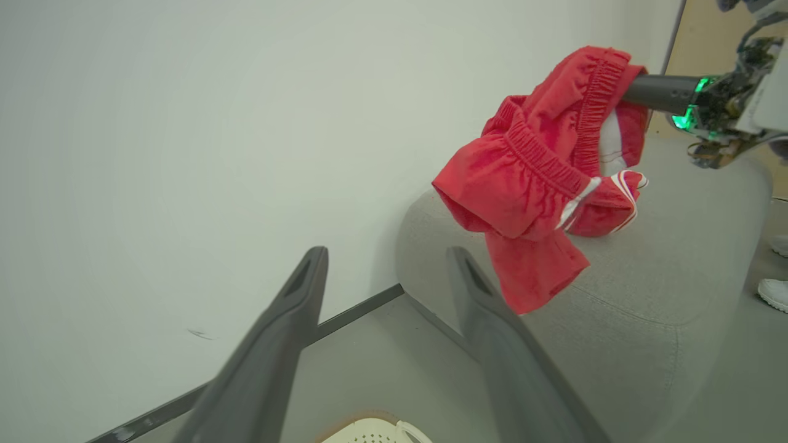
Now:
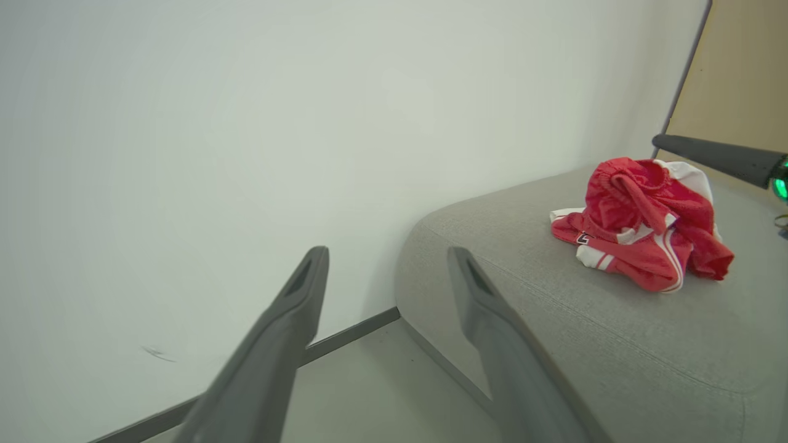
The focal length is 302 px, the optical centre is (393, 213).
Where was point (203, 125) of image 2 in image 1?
[219, 139]
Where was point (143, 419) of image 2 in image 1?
[190, 391]
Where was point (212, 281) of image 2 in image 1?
[238, 269]
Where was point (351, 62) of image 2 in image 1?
[339, 72]
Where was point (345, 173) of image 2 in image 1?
[342, 168]
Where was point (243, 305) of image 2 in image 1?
[265, 288]
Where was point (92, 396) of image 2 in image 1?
[146, 373]
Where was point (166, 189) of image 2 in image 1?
[194, 195]
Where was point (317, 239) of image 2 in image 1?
[323, 227]
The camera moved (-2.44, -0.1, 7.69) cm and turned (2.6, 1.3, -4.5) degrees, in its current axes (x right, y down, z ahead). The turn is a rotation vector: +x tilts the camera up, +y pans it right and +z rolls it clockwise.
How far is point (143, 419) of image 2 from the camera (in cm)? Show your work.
In image 1: (190, 391)
Lens distortion: too large to triangulate
Depth ≈ 47.6 cm
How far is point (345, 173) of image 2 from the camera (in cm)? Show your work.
In image 1: (342, 168)
Lens distortion: small
Corrected for the turn = (342, 168) rotated by (-2.6, -1.3, 4.5) degrees = (338, 178)
Parallax in x = 338 - 345 = -7 px, too small to triangulate
Depth ≈ 51.9 cm
